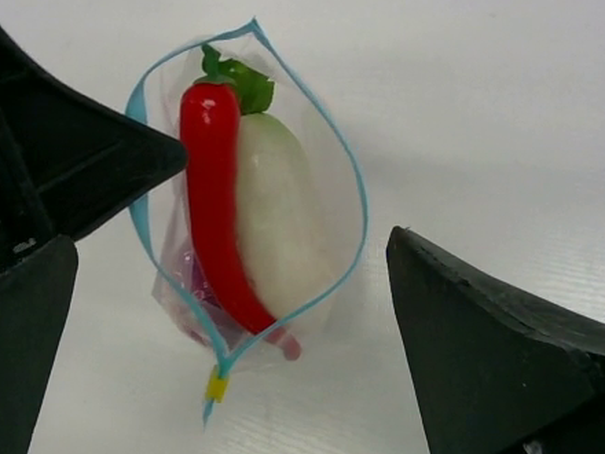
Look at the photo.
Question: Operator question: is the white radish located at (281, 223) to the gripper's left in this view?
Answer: nope

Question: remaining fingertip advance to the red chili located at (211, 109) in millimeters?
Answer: 111

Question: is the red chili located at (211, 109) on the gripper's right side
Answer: nope

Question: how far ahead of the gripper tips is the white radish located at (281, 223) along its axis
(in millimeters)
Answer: 83

